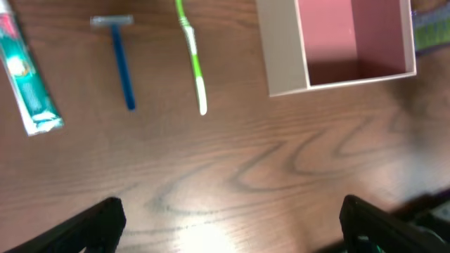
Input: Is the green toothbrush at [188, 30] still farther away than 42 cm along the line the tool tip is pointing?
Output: No
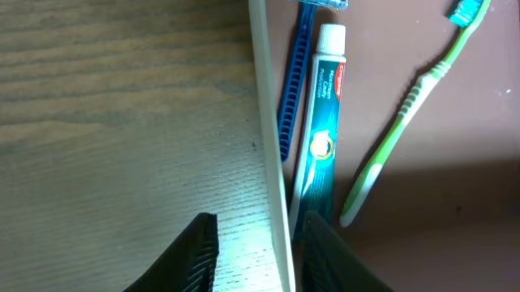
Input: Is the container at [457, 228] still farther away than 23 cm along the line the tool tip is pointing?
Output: No
